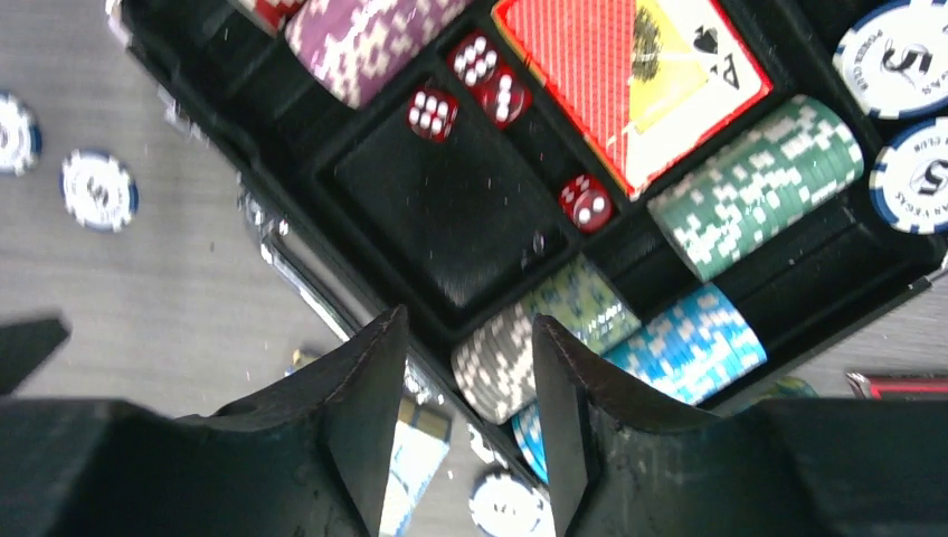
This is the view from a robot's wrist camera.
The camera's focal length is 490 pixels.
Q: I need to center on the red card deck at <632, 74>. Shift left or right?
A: Right.
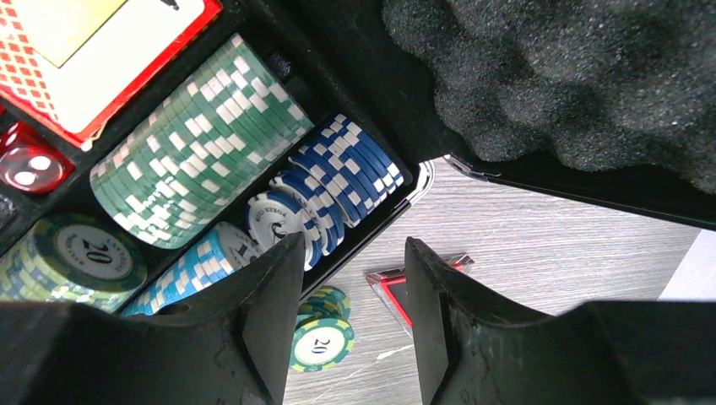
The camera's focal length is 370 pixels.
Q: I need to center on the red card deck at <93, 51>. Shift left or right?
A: Left.
